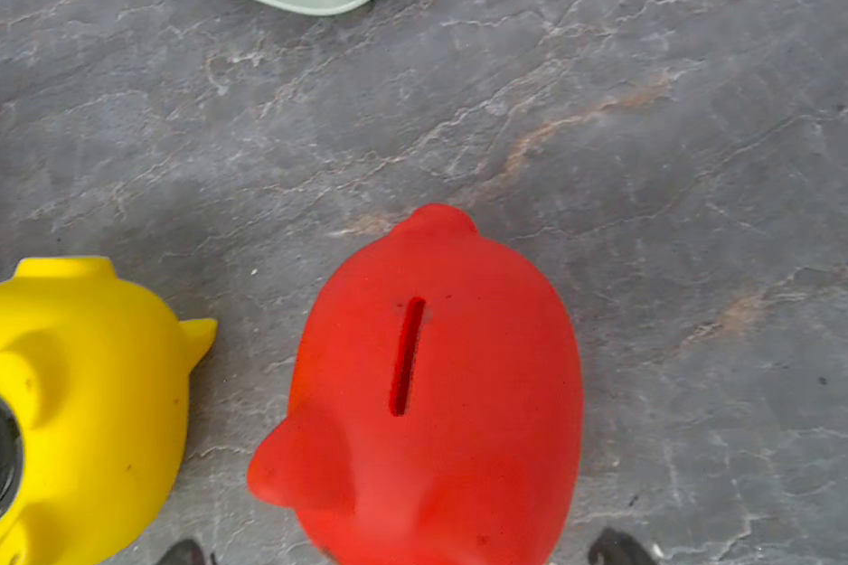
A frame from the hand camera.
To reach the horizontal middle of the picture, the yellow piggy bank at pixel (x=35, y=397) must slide right.
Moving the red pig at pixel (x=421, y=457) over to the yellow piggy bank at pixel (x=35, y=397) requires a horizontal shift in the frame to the left.
